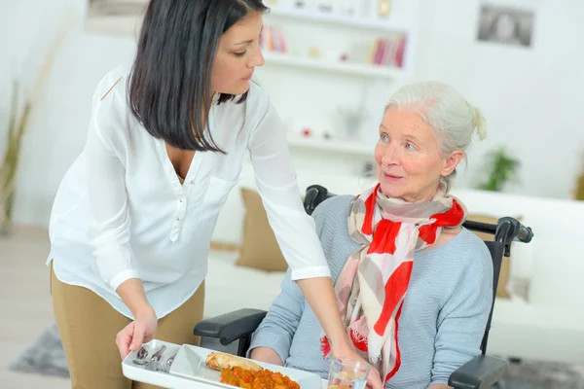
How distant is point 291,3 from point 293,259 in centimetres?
417

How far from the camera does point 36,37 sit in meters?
5.89

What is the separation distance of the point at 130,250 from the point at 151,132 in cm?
23

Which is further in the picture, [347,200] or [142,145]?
[347,200]

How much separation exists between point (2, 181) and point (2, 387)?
3.02 m

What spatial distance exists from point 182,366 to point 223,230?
237cm

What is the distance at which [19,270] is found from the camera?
4.70 m

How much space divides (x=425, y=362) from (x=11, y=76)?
196 inches

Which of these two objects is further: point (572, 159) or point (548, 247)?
point (572, 159)

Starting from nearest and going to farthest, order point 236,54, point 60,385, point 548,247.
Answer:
1. point 236,54
2. point 60,385
3. point 548,247

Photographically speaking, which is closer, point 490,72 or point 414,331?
point 414,331

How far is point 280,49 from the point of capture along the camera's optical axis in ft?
17.7

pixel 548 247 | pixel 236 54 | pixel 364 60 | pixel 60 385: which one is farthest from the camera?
pixel 364 60

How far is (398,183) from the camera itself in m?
1.85

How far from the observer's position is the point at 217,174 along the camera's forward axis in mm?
1633

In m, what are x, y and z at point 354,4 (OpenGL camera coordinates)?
(0.46, 1.40, -5.66)

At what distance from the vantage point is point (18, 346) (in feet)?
10.8

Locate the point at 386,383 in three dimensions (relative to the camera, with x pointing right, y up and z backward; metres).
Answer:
(0.22, -0.44, -1.78)

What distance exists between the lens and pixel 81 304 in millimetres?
1604

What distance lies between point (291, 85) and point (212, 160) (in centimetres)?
412

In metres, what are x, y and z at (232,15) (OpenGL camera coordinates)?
(-0.11, 0.32, -1.37)

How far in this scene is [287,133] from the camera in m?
5.45

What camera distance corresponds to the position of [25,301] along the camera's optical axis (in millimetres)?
4047
